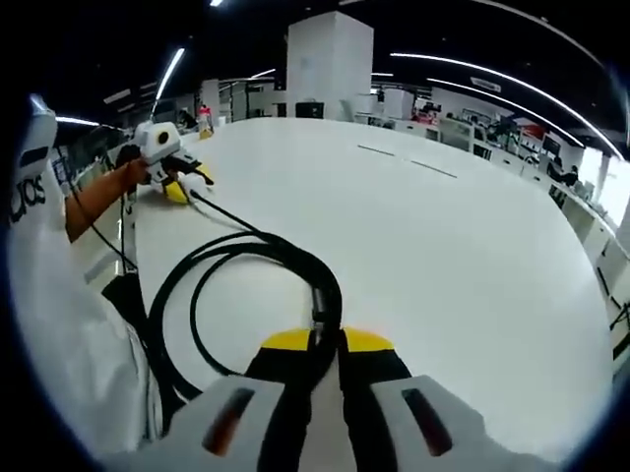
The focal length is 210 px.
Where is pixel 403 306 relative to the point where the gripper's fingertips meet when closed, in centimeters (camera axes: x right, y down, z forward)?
(4.8, -0.4, 2.0)

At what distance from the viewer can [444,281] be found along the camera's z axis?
0.166m

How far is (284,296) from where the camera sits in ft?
0.506

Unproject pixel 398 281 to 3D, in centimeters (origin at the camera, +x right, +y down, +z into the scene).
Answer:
(6.1, 3.6, 16.8)

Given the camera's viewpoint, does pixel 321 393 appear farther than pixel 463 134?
No

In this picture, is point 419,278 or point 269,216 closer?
point 419,278

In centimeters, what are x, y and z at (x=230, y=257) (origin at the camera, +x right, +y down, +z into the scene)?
(-9.2, 1.6, 18.3)

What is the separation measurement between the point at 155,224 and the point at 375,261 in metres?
0.306

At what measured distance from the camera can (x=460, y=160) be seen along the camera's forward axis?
0.591m

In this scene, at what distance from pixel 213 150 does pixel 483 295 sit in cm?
77.1

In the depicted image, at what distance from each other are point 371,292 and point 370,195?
0.180m

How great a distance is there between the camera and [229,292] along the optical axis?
153 millimetres

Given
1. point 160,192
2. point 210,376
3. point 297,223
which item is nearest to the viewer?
point 210,376

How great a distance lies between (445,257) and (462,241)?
0.161 ft

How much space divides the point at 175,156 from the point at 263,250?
294 mm

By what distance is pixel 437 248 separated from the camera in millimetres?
205

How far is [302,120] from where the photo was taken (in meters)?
1.234

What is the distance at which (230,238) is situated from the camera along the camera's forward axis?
0.206 m

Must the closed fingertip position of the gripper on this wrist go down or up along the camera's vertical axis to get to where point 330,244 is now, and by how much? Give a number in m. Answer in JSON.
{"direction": "up", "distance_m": 0.051}

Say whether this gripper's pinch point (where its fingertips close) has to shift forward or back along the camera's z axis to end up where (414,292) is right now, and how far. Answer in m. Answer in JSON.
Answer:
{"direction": "forward", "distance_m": 0.030}

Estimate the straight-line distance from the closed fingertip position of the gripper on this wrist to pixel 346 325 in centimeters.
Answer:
1.1

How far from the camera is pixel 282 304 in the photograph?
0.486 feet

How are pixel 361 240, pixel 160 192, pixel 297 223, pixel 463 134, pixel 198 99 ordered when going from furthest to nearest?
pixel 198 99, pixel 463 134, pixel 160 192, pixel 297 223, pixel 361 240

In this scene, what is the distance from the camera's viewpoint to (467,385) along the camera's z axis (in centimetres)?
8.9

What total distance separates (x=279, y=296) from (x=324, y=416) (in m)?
0.095

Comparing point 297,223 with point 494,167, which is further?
point 494,167

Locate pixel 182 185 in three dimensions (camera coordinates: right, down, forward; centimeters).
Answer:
(-22.7, -8.6, 26.0)
